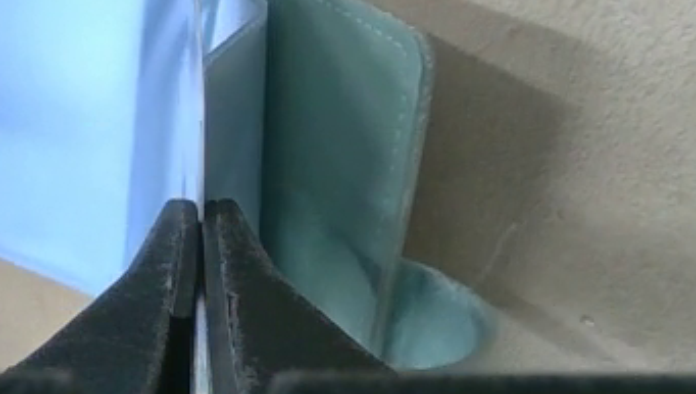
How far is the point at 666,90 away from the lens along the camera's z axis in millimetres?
145

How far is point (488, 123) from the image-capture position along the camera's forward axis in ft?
0.538

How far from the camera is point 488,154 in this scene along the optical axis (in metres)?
0.166

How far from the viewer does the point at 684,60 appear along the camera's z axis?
0.142m

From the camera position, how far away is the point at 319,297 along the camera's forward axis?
18.5 cm

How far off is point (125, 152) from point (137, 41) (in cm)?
2.7

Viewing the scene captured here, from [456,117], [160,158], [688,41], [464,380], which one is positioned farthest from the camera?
[160,158]

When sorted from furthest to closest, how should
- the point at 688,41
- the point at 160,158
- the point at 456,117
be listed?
1. the point at 160,158
2. the point at 456,117
3. the point at 688,41

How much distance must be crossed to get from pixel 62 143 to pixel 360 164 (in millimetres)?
82

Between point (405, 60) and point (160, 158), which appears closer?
point (405, 60)

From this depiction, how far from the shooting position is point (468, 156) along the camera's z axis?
16.8 cm

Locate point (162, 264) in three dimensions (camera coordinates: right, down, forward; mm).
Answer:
(-23, 8, 109)

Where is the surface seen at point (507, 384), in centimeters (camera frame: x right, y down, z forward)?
(0.6, 0.7, 3.6)

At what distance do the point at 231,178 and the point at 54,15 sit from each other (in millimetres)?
65

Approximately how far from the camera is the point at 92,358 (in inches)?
3.14

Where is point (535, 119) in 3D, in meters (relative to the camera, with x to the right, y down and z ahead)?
(0.031, -0.014, 0.158)

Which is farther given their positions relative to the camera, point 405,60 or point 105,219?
point 105,219

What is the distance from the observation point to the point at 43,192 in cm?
21.6

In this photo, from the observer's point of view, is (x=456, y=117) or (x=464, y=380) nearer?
(x=464, y=380)

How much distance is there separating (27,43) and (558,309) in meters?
0.132

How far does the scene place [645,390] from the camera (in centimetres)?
3.6

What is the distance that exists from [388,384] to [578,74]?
0.412ft

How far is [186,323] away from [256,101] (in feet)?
0.298
